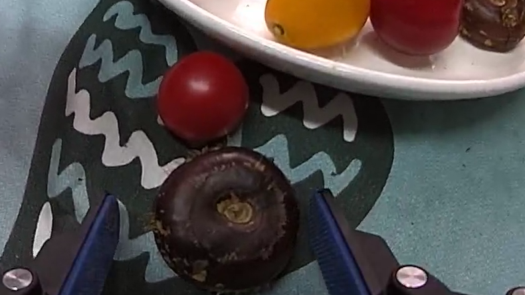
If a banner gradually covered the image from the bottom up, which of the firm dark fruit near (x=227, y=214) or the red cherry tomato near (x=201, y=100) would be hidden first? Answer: the firm dark fruit
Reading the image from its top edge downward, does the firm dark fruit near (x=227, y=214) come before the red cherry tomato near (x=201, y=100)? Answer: no
